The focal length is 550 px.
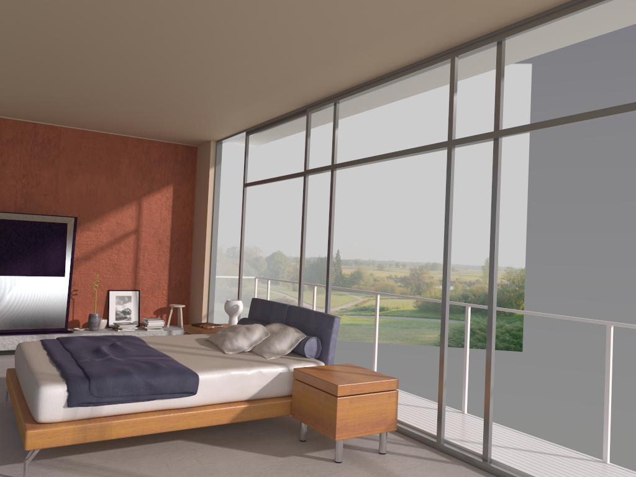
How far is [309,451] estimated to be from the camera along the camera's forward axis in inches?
163

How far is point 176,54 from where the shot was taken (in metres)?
4.78

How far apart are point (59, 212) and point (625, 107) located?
717 centimetres

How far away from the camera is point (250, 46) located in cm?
453

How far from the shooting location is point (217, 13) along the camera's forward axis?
12.9 feet

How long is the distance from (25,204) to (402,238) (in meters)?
18.9

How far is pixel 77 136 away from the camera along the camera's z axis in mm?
7961

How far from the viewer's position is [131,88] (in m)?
5.87

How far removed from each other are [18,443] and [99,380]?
38.4 inches

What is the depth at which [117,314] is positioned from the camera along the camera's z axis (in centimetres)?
818

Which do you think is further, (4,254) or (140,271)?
(140,271)

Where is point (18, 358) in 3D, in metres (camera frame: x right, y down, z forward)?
(-2.46, 0.99, 4.53)

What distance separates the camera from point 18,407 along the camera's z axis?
153 inches

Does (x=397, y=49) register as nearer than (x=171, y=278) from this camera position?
Yes

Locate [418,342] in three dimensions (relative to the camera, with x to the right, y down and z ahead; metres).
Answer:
(4.47, 4.64, 24.54)

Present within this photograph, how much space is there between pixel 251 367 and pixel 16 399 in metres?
1.74

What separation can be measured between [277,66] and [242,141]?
3.53m

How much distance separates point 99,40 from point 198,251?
4.50 m

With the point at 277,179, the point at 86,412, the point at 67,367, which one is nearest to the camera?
the point at 86,412

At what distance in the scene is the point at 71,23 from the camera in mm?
4207

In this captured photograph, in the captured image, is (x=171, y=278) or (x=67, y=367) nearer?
(x=67, y=367)

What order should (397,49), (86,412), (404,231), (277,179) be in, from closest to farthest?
(86,412) → (397,49) → (277,179) → (404,231)

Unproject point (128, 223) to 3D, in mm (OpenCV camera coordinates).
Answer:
(-2874, -231, 8344)
